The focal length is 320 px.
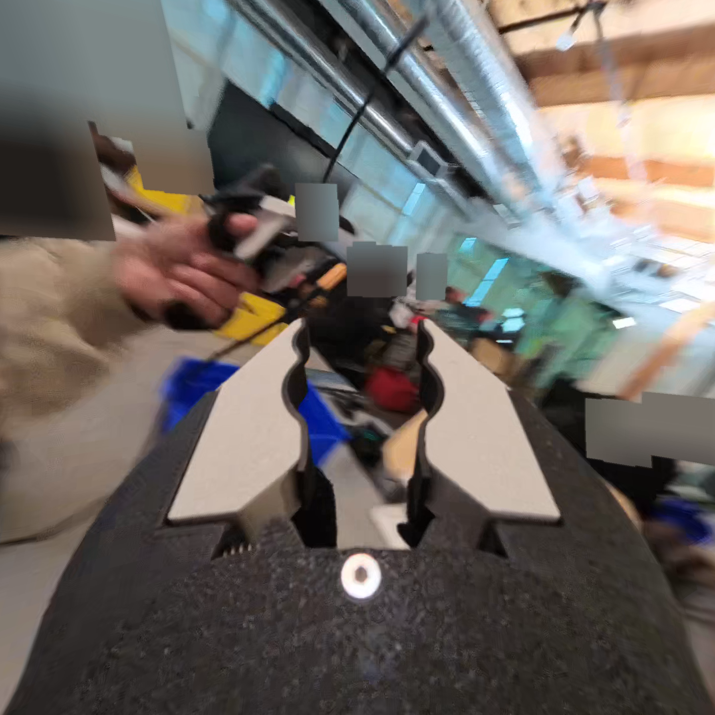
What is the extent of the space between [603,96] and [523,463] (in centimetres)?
409.1

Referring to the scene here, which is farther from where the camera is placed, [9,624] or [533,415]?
[9,624]

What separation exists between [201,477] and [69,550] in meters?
0.441

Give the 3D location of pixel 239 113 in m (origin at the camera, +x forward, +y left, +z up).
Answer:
(3.202, 1.163, 2.420)

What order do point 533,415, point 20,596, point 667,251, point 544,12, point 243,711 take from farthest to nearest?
point 667,251 → point 544,12 → point 20,596 → point 533,415 → point 243,711

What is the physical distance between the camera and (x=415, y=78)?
3133 millimetres

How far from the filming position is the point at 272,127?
3.386 metres

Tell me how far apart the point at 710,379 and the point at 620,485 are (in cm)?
462.4

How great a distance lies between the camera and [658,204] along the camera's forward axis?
405.5 cm

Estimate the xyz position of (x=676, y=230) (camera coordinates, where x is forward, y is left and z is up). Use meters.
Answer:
(4.104, -4.223, 1.675)

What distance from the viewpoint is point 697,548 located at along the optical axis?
5.062 feet

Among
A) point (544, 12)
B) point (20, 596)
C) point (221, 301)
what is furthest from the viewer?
point (544, 12)

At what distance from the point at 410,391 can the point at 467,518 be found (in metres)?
2.926

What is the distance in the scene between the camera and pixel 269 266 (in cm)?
30.3

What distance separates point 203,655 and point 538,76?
4.699m

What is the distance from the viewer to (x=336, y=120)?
4847 mm

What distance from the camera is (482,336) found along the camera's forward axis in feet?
9.760

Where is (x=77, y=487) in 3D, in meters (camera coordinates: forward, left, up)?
(0.420, 0.353, -0.164)

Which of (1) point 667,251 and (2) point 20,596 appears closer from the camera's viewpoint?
(2) point 20,596

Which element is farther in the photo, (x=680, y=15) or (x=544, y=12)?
(x=544, y=12)

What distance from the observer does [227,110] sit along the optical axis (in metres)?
3.155

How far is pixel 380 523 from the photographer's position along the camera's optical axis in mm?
629

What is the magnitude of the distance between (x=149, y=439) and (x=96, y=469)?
90mm
